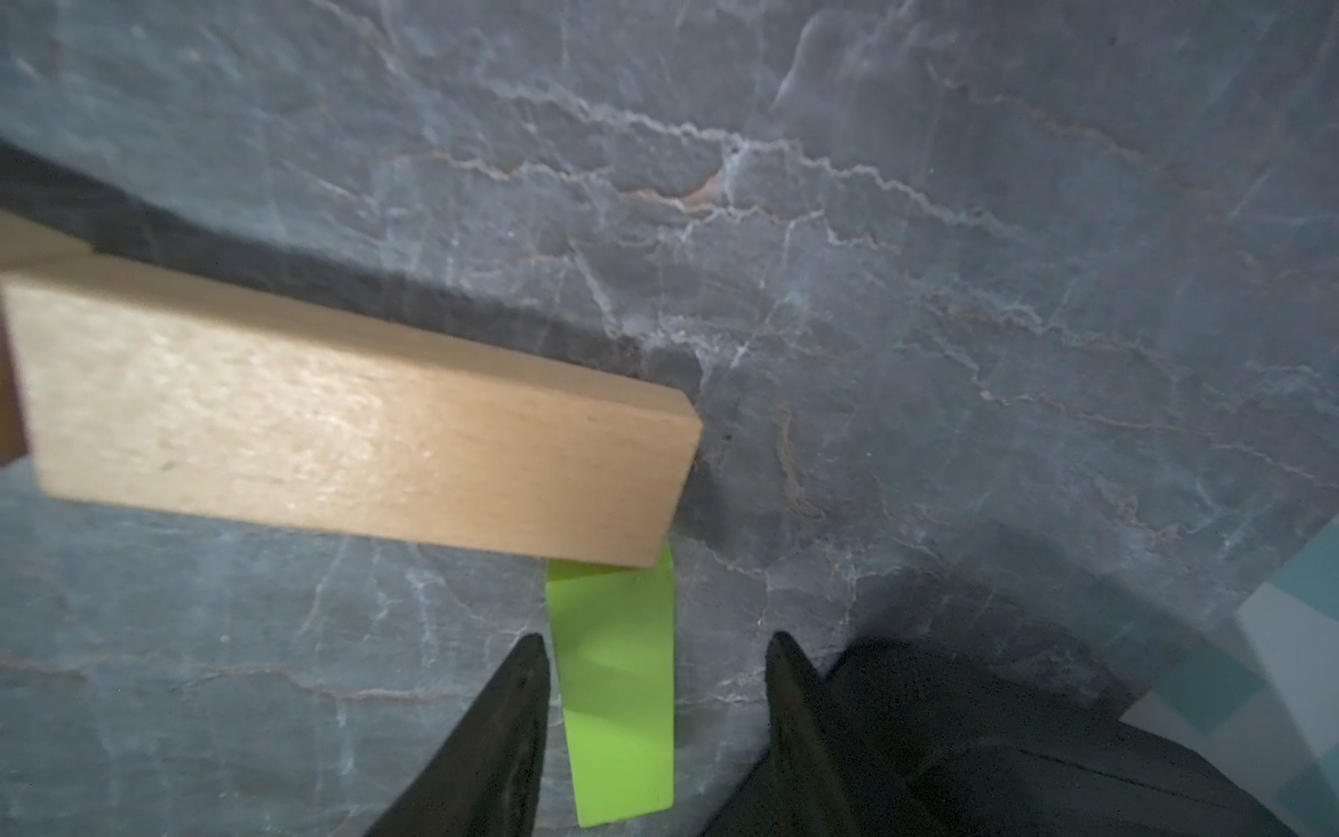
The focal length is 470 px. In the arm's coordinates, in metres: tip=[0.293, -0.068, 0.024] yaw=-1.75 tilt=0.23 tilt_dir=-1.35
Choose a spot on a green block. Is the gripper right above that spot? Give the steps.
Green block: pixel (615, 688)
Going straight down, the gripper lands at: (656, 652)
Gap right in the picture ≈ -0.009 m
Gap up in the picture ≈ -0.009 m
Picture right, in the arm's axes = (cos(yaw), sin(yaw)) = (cos(-1.75), sin(-1.75)) = (-0.178, -0.984)
Picture up, in the arm's axes = (-sin(yaw), cos(yaw)) = (0.984, -0.178)
Move = gap right × picture right + gap up × picture up = -0.009 × (-0.178, -0.984) + (-0.009) × (0.984, -0.178) = (-0.007, 0.010) m
Target = tip + move = (0.293, -0.068) + (-0.007, 0.010) = (0.286, -0.058) m
Length of the move = √((-0.007)² + 0.010²) = 0.012 m
Lined up (within 0.02 m)? 0.012 < 0.02, so yes
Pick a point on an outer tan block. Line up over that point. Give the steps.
Outer tan block: pixel (346, 434)
Going straight down, the gripper lands at: (656, 652)
Gap right in the picture ≈ -0.047 m
Gap up in the picture ≈ 0.053 m
Picture right, in the arm's axes = (cos(yaw), sin(yaw)) = (cos(-1.75), sin(-1.75)) = (-0.178, -0.984)
Picture up, in the arm's axes = (-sin(yaw), cos(yaw)) = (0.984, -0.178)
Move = gap right × picture right + gap up × picture up = -0.047 × (-0.178, -0.984) + 0.053 × (0.984, -0.178) = (0.061, 0.037) m
Target = tip + move = (0.293, -0.068) + (0.061, 0.037) = (0.354, -0.031) m
Length of the move = √(0.061² + 0.037²) = 0.071 m
Lined up before moving (within 0.02 m)? 0.071 ≥ 0.02, so no
